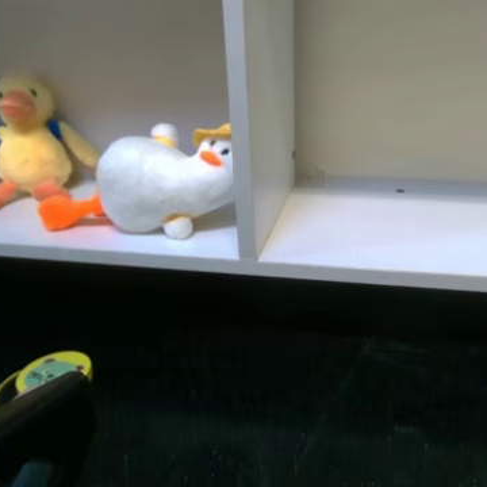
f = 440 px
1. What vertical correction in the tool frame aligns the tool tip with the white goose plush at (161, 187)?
Move the gripper 0.045 meters down.
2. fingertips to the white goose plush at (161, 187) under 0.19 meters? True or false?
false
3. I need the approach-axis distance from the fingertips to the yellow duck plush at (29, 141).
Approx. 0.337 meters.
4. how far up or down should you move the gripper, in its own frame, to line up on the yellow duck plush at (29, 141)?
It's 0.035 meters down in the gripper's frame.
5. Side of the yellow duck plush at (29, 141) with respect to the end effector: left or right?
Easy: left.
